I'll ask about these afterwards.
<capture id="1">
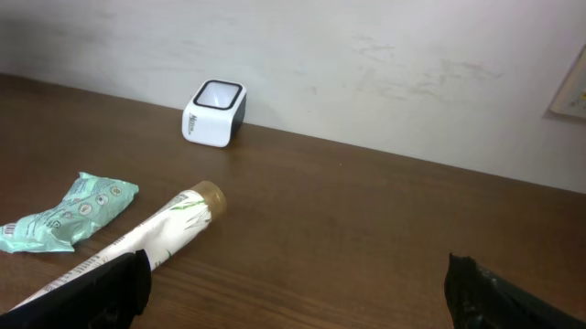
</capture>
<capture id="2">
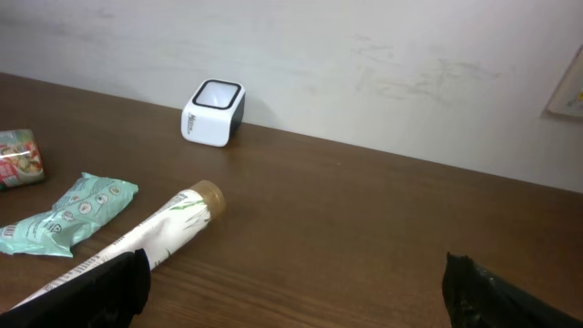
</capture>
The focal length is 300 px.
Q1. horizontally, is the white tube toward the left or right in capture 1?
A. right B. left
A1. B

